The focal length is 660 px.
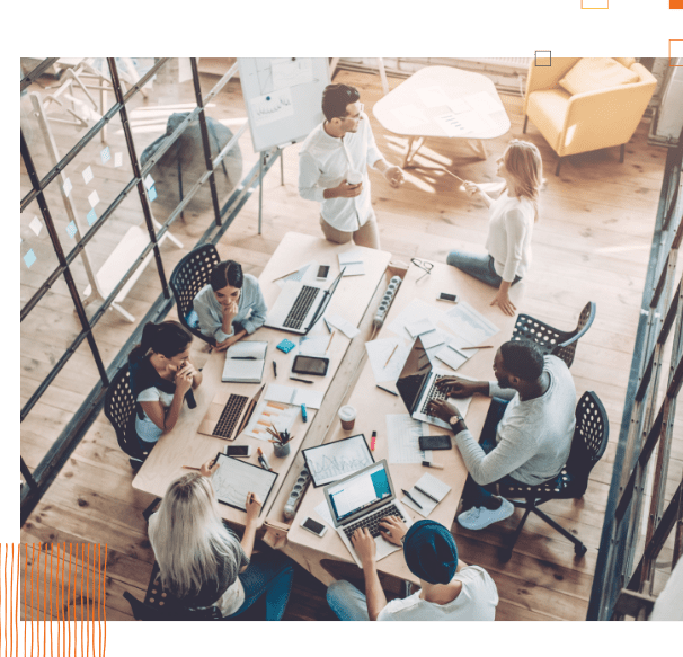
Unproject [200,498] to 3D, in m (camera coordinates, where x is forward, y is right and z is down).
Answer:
(2.37, -0.51, 0.61)

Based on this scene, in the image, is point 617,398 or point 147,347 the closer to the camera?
point 147,347

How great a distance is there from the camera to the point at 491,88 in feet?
19.4

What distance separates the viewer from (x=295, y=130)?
499 centimetres

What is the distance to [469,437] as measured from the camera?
3.07 m

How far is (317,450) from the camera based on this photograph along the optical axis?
10.3ft

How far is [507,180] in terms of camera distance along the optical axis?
364cm

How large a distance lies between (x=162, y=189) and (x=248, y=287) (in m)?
1.54

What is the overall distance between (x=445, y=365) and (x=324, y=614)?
142 cm

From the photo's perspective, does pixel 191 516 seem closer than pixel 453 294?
Yes

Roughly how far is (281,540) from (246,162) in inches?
155

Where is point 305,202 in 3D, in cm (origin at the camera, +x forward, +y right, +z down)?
(558, -30, -108)

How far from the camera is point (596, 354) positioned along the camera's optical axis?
4.42 m

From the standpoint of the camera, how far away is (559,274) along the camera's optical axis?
498 centimetres

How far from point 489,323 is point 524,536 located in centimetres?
118

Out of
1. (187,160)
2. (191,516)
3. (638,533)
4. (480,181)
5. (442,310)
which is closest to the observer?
(191,516)

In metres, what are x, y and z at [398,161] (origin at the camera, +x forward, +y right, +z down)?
(6.05, 0.53, -1.54)

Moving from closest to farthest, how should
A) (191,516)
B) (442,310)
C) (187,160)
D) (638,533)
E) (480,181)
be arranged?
(191,516) < (638,533) < (442,310) < (187,160) < (480,181)

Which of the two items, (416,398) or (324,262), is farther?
(324,262)

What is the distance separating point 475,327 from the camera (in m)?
3.66

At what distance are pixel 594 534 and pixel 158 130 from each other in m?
3.69

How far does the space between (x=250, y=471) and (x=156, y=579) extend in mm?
643

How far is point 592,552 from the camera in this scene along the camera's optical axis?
3.51 metres
